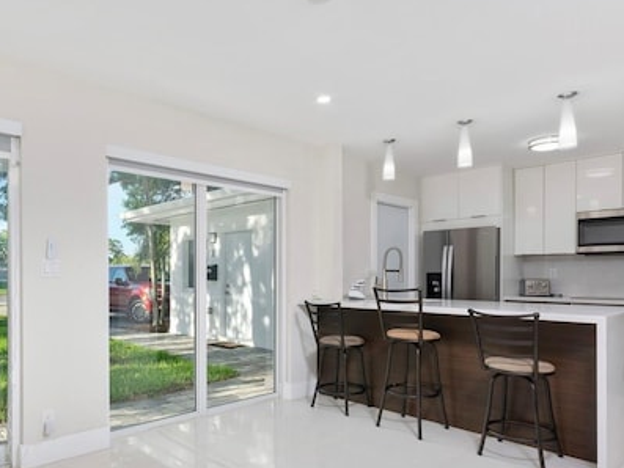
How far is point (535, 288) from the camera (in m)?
5.617
